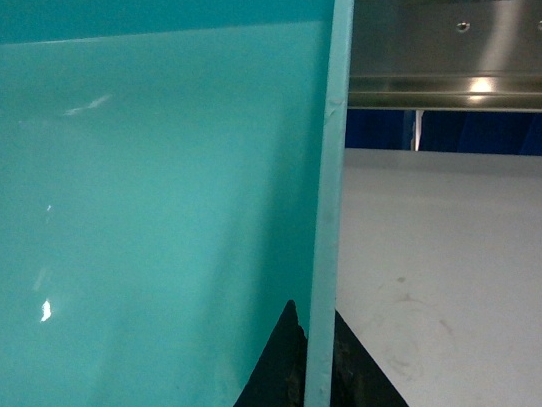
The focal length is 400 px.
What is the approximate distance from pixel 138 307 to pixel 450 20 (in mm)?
292

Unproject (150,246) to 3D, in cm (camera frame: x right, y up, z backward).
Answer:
(-5.8, -2.1, -19.2)

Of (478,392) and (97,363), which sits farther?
(478,392)

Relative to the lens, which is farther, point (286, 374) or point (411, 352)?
point (411, 352)

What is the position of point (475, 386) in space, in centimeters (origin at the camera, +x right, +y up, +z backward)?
(15.4, -13.8, -29.6)

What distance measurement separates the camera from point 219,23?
209mm

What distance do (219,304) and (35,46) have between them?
0.614 ft

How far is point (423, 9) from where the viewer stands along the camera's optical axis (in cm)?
29.8

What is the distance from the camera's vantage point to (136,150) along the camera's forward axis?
0.680 feet

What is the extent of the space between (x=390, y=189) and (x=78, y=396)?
0.32 meters

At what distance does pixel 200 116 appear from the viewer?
20.4 cm

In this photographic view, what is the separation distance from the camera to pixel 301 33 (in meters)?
0.20

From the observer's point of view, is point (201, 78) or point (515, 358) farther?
point (515, 358)

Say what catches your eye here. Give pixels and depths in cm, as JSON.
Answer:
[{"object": "stainless-steel shelf rails", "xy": [463, 54], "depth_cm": 31.8}]

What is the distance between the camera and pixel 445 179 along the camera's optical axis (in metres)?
0.41

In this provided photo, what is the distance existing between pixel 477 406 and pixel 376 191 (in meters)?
0.20

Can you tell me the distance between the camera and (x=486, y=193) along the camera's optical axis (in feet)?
1.29

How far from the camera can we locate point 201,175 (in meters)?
0.20
